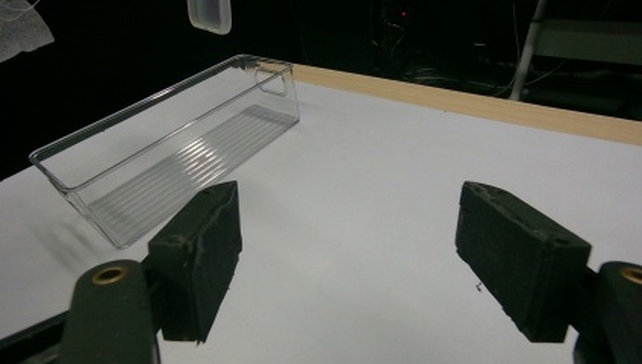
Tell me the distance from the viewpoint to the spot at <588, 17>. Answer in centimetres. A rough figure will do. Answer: 130 centimeters
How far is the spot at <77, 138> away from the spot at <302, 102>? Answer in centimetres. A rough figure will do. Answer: 26 centimeters
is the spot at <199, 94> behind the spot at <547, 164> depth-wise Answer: Yes
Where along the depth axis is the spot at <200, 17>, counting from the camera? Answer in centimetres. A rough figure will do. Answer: 31 centimeters
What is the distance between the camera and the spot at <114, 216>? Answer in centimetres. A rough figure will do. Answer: 29 centimeters
